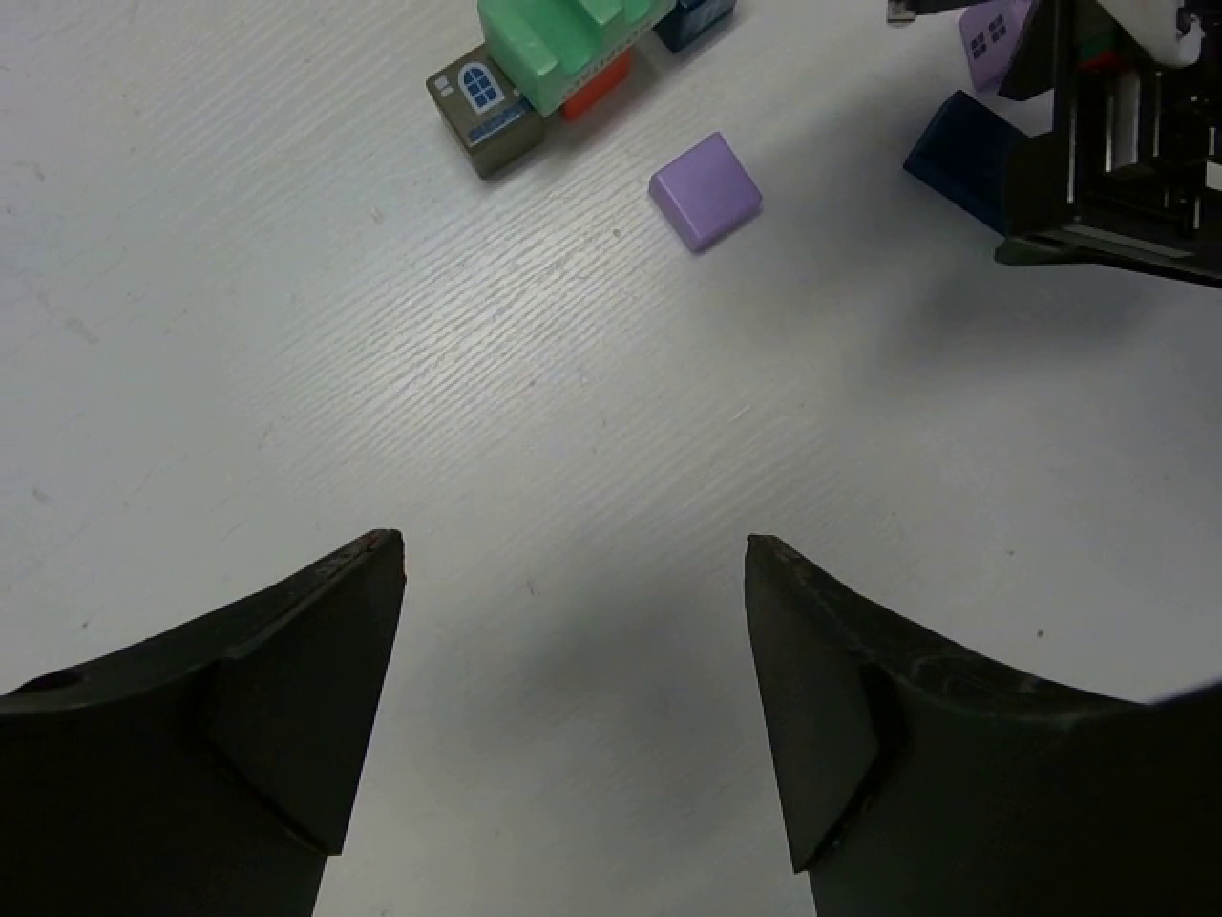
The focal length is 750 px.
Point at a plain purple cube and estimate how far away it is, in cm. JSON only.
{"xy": [705, 188], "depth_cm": 27.0}
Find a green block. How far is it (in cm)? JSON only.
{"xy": [554, 39], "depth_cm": 22.9}
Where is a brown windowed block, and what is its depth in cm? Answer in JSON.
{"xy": [482, 106], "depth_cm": 25.2}
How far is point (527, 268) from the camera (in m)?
0.283
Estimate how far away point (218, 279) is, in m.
0.281
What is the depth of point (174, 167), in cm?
27.9
